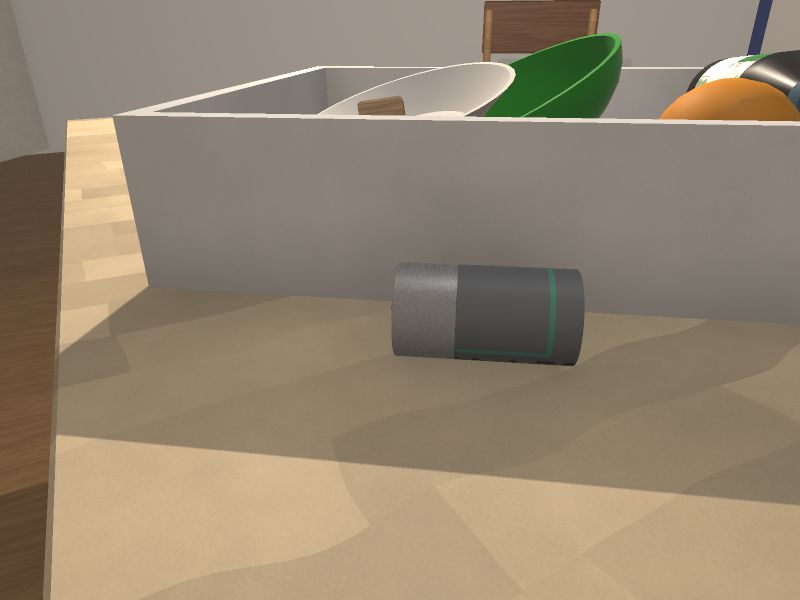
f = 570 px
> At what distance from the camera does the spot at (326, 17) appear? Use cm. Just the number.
342.8
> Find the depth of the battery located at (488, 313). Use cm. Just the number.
18.2
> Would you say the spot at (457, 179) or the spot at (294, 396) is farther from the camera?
spot at (457, 179)
